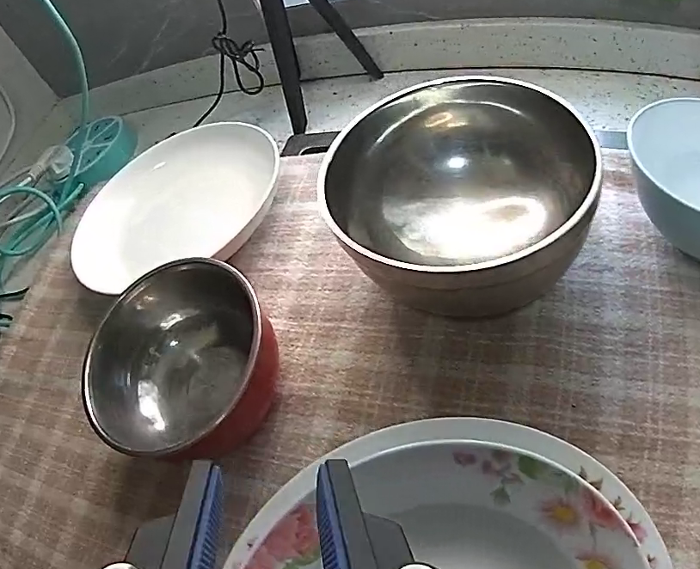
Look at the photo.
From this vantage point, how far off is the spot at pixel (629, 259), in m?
0.277
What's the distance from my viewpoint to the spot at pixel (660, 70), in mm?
405
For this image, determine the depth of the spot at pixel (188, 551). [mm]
80
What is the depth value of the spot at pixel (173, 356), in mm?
298
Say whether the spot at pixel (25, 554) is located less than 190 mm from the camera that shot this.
no
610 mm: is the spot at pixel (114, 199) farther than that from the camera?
no
